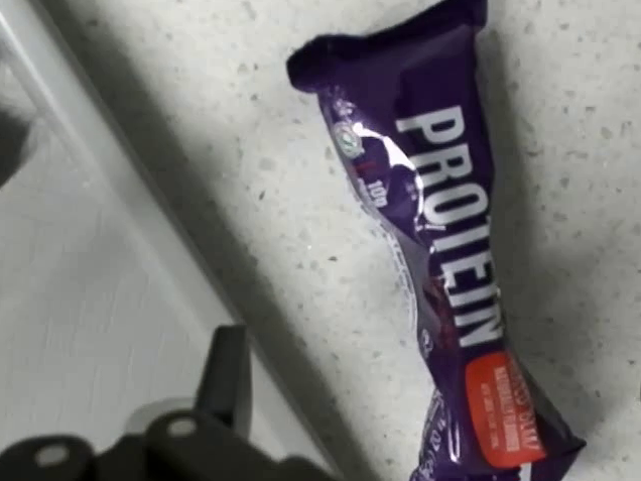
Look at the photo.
Along the viewing direction, how far away is the purple protein bar at (455, 246) in inches? Return JSON.
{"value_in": 6.9}
So how far away from us is pixel (488, 308) in this picture in inches? Return JSON.
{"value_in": 7.0}
For pixel (362, 286) and pixel (304, 90), which is farther from the camera? Return JSON.
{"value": "pixel (362, 286)"}
depth of pixel (159, 249)
(Unit: inches) Return JSON.
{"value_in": 7.4}
Estimate depth: pixel (205, 224). (Unit: inches) Return JSON.
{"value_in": 8.1}
How far away does pixel (350, 124) sit from the point where this was shot in inches? Return JSON.
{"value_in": 7.0}
